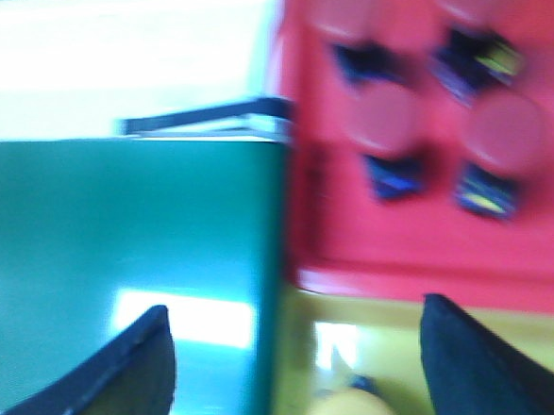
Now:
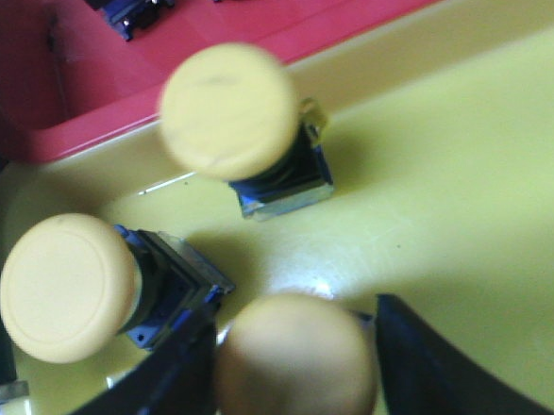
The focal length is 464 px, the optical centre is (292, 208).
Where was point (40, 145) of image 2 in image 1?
[306, 276]
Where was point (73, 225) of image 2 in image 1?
[365, 406]
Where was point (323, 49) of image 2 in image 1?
[540, 313]
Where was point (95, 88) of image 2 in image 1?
[339, 227]
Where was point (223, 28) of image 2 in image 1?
[453, 229]
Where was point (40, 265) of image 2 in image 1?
out of view
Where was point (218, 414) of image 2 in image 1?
on the gripper
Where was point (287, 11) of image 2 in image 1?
[508, 242]
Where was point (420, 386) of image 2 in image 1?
on the gripper
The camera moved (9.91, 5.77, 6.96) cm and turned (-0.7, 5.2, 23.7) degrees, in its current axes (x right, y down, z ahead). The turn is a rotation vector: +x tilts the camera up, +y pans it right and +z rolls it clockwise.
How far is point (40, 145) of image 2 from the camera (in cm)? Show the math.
Same point in image 1: (306, 276)
Lens distortion: small
Corrected for the turn = (306, 276) rotated by (0.7, -5.2, -23.7) degrees = (290, 268)
Shift in x = 290 − 40 = 250 px
Pixels from centre = 290 − 292 = -2 px
Depth = (focal length × move right − pixels from centre × move ahead) / shift = (464 × 9.91 − (-2) × 6.96) / 250 = (4598.24 − (-13.92)) / 250 = 4612.16 / 250 = 18.4 cm
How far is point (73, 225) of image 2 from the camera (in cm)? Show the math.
Same point in image 1: (365, 406)
Lens distortion: small
Corrected for the turn = (365, 406) rotated by (0.7, -5.2, -23.7) degrees = (394, 360)
Shift in x = 394 − 73 = 321 px
Pixels from centre = 394 − 292 = 102 px
Depth = (focal length × move right − pixels from centre × move ahead) / shift = (464 × 9.91 − 102 × 6.96) / 321 = (4598.24 − 709.92) / 321 = 3888.32 / 321 = 12.1 cm
